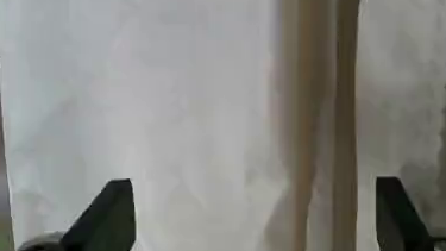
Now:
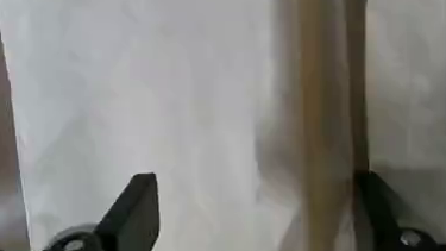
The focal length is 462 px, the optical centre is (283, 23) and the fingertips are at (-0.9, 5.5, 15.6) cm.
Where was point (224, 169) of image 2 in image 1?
[216, 155]
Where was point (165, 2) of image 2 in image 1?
out of view
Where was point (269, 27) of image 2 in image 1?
[269, 24]
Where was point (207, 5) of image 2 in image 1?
out of view
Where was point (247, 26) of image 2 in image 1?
[246, 18]
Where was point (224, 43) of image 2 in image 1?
[222, 33]
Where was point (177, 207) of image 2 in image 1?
[166, 192]
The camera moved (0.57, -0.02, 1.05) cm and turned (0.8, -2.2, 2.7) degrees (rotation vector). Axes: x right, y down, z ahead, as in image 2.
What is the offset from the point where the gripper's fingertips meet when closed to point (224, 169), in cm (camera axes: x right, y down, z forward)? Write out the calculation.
In image 1: (216, 155)
Lens distortion: small
Corrected for the turn = (216, 155) rotated by (-0.8, 2.2, -2.7) degrees = (240, 164)
Parallax in x = 240 - 224 = 16 px
Pixels from centre = 240 - 283 = -43 px
Depth = (focal length · move right - pixels from centre · move ahead) / parallax = (462 · 0.57 - (-43) · 1.05) / 16 = (263.34 - (-45.15)) / 16 = 308.49 / 16 = 19.3 cm
Right of the camera = (x - centre x) · depth / focal length = (224 - 283) · 19.3 / 462 = -2.5 cm
Down from the camera = (y - centre y) · depth / focal length = (169 - 23) · 19.3 / 462 = 6.1 cm
From the fingertips = (right, down, depth) - fingertips = (-2.5, 6.1, 19.3) - (-0.9, 5.5, 15.6) = (-1.6, 0.6, 3.7) cm
Is that point where the fingertips would close? no
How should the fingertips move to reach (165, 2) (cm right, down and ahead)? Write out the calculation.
In image 1: out of view, so can't triangulate
Depth ≈ 21.1 cm
Right of the camera = (x - centre x) · depth / focal length = (165 - 283) · 21.1 / 462 = -5.4 cm
Down from the camera = (y - centre y) · depth / focal length = (2 - 23) · 21.1 / 462 = -1.0 cm
From the fingertips = (right, down, depth) - fingertips = (-5.4, -1.0, 21.1) - (-0.9, 5.5, 15.6) = (-4.5, -6.5, 5.5) cm
Is that point where the fingertips would close? no
